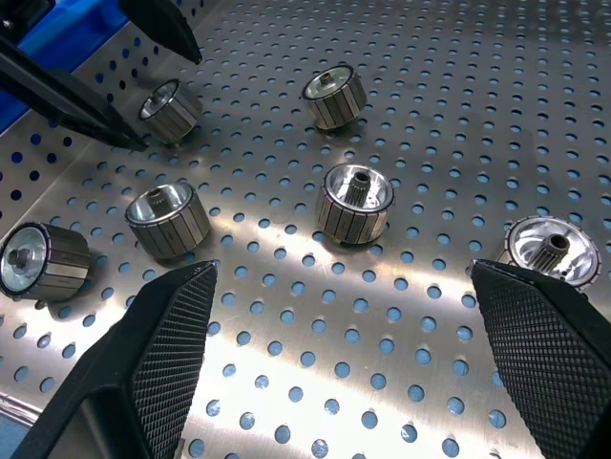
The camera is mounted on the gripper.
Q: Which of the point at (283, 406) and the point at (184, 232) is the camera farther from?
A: point at (184, 232)
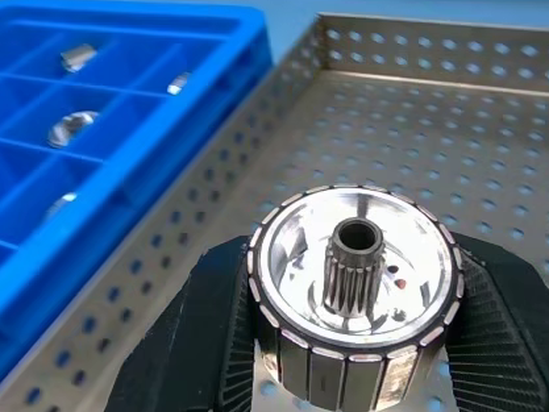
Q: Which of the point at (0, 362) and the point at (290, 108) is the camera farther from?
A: point at (290, 108)
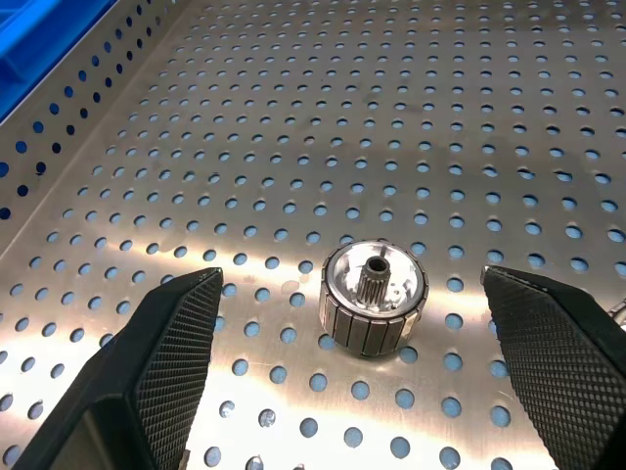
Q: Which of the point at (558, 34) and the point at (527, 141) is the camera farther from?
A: point at (558, 34)
